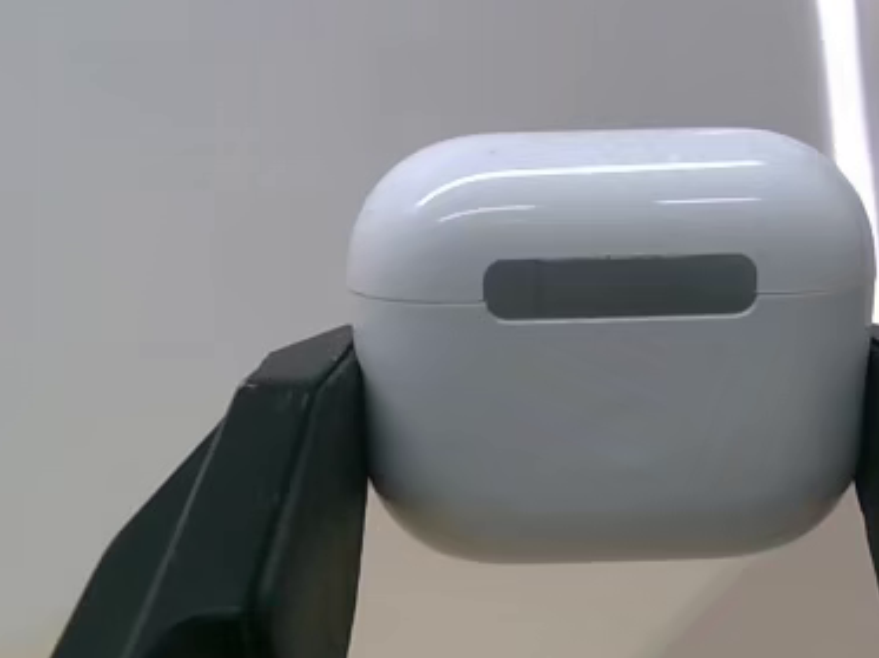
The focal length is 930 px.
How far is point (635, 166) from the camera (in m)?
0.083
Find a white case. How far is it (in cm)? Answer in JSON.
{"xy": [571, 428], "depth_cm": 8.6}
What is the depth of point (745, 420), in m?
0.085
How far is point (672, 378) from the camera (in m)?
0.084
